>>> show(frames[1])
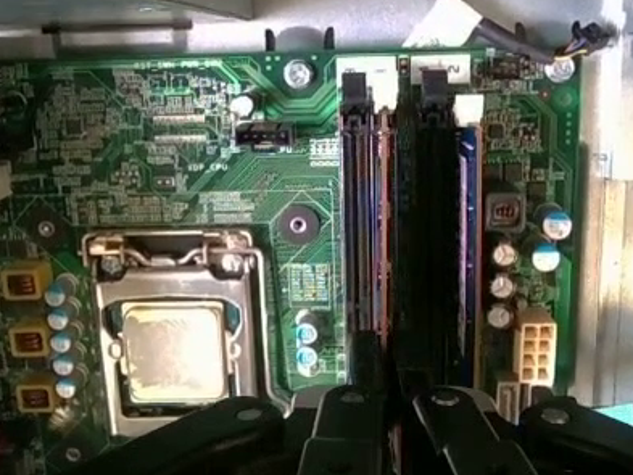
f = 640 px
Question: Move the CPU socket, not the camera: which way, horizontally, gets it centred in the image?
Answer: right

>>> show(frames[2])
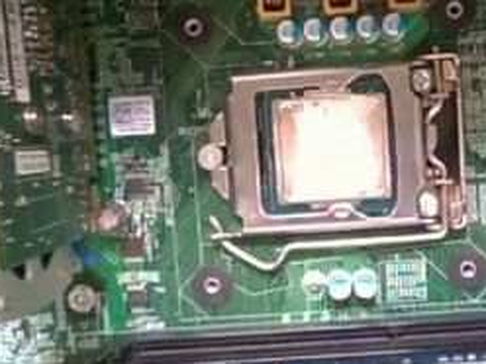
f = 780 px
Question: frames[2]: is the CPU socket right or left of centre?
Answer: right

